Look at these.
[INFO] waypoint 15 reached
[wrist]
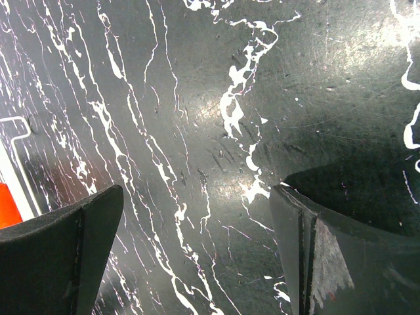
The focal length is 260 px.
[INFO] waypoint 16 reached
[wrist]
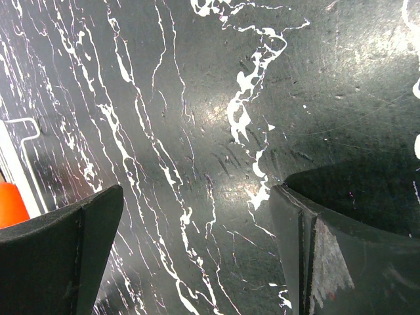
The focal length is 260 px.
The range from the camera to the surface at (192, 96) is 177 millimeters.
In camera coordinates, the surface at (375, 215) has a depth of 120 millimeters.
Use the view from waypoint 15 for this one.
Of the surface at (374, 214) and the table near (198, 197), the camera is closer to the surface at (374, 214).
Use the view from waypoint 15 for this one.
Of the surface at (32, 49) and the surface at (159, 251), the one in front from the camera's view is the surface at (159, 251).
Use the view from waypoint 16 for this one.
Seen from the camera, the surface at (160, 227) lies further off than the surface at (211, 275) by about 35 millimeters.
